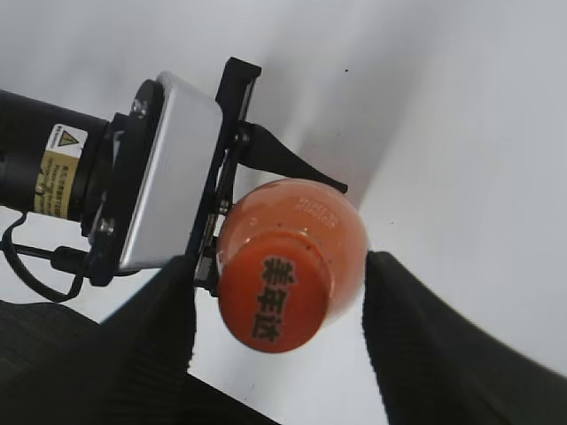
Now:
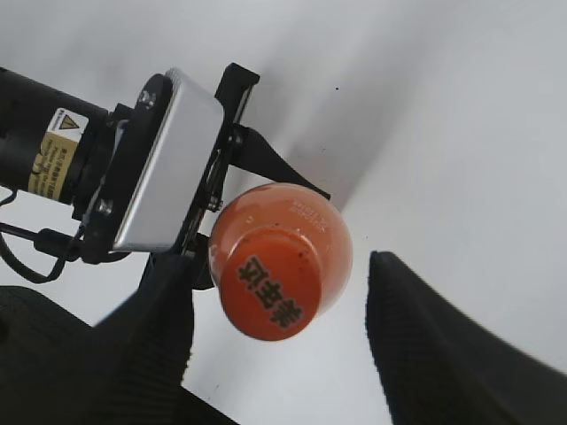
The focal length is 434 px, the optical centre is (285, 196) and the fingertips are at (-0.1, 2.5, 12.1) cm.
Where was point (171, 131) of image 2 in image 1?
[167, 139]
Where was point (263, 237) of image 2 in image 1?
[266, 240]
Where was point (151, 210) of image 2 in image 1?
[155, 224]
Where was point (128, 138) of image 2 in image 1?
[123, 151]
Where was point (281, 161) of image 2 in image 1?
[291, 155]
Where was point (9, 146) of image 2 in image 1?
[9, 169]
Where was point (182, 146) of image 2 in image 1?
[180, 153]
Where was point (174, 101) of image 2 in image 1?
[167, 107]
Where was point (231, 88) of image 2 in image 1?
[232, 84]
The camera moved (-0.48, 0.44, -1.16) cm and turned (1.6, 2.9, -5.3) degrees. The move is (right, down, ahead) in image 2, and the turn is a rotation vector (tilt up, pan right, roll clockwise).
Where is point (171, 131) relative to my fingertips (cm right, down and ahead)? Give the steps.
Match in image 1: (167, 139)
Lens distortion: small
With the camera's turn undone = (167, 139) rotated by (-1.6, -2.9, 5.3) degrees = (149, 139)
Parallax in x = 149 − 171 = -22 px
Pixels from centre = 149 − 285 = -136 px
Depth = (focal length × move right − pixels from centre × move ahead) / parallax = (434 × (-0.48) − (-136) × (-1.16)) / (-22) = (-208.32 − 157.76) / (-22) = -366.08 / (-22) = 16.6 cm
Right of the camera = (x − centre x) × depth / focal length = (171 − 285) × 16.6 / 434 = -4.4 cm
Down from the camera = (y − centre y) × depth / focal length = (131 − 196) × 16.6 / 434 = -2.5 cm
From the fingertips = (right, down, depth) − fingertips = (-4.4, -2.5, 16.6) − (-0.1, 2.5, 12.1) = (-4.3, -5.0, 4.5) cm
Would closing now pinch that exact spot? no
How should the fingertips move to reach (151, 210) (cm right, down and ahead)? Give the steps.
Match in image 1: (155, 224)
Lens distortion: small
With the camera's turn undone = (155, 224) rotated by (-1.6, -2.9, 5.3) degrees = (128, 223)
Parallax in x = 128 − 151 = -23 px
Pixels from centre = 128 − 285 = -157 px
Depth = (focal length × move right − pixels from centre × move ahead) / parallax = (434 × (-0.48) − (-157) × (-1.16)) / (-23) = (-208.32 − 182.12) / (-23) = -390.44 / (-23) = 17.0 cm
Right of the camera = (x − centre x) × depth / focal length = (151 − 285) × 17.0 / 434 = -5.2 cm
Down from the camera = (y − centre y) × depth / focal length = (210 − 196) × 17.0 / 434 = 0.5 cm
From the fingertips = (right, down, depth) − fingertips = (-5.2, 0.5, 17.0) − (-0.1, 2.5, 12.1) = (-5.1, -2.0, 4.9) cm
Would closing now pinch that exact spot? no
